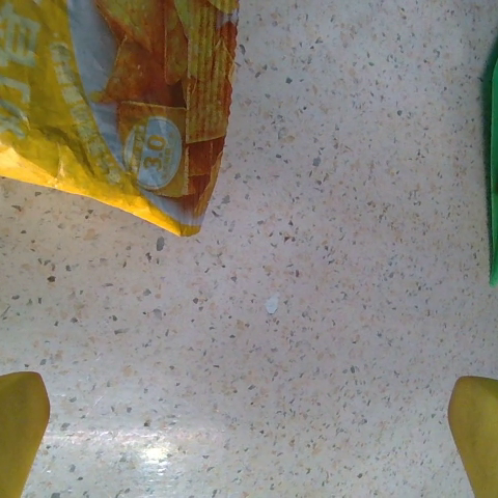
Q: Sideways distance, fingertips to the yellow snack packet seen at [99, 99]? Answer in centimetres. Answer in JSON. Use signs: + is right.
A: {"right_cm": -3.7}
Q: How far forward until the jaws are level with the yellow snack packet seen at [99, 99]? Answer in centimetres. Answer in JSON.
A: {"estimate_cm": 3.7}
